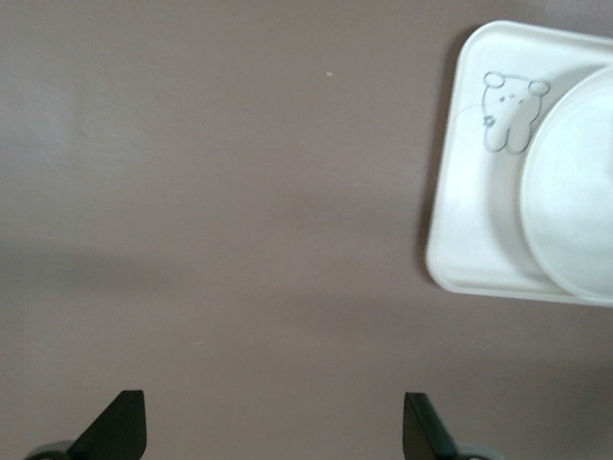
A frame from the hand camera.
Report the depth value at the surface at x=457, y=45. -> Estimated at 36.4 centimetres.
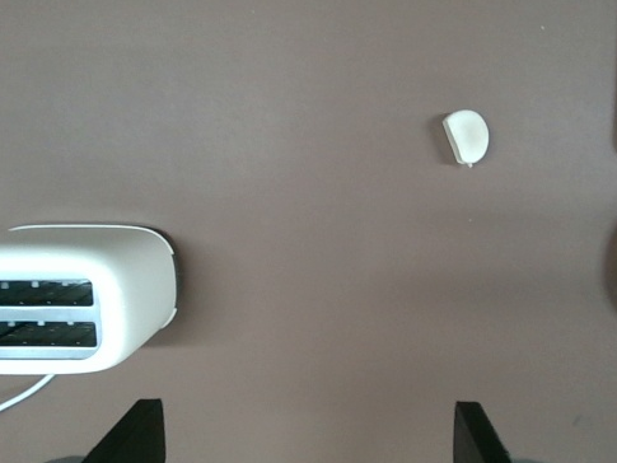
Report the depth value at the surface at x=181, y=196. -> Estimated at 62.7 centimetres.
